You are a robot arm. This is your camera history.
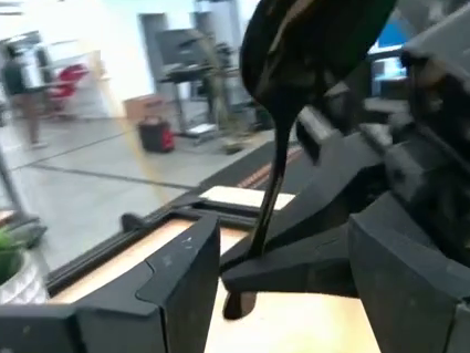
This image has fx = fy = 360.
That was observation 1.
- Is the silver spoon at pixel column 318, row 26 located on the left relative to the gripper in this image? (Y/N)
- N
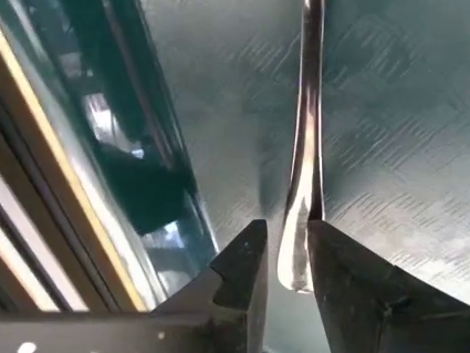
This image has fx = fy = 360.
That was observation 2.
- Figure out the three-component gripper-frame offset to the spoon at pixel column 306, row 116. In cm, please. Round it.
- Travel 0 cm to the right, 4 cm up and 1 cm back.
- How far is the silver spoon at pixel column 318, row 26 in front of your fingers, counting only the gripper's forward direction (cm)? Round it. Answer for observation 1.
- 3 cm ahead.
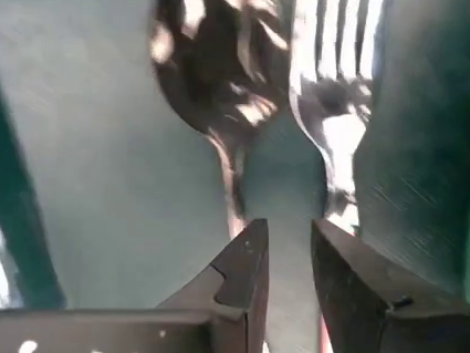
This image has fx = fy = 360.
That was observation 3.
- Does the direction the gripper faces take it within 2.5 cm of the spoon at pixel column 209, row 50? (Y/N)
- N
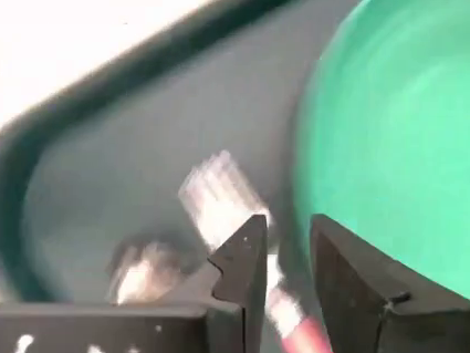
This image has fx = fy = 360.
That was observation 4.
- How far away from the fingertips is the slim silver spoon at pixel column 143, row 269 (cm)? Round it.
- Around 12 cm to the slim silver spoon at pixel column 143, row 269.
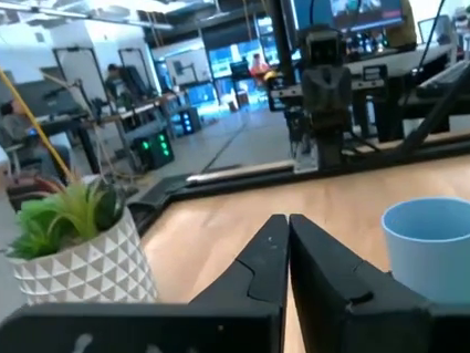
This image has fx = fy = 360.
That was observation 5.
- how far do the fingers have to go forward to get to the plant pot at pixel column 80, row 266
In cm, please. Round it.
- 20 cm or so.
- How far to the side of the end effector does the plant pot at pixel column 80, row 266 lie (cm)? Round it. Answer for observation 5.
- 18 cm to the left, roughly.
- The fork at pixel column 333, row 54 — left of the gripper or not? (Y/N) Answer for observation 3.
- N
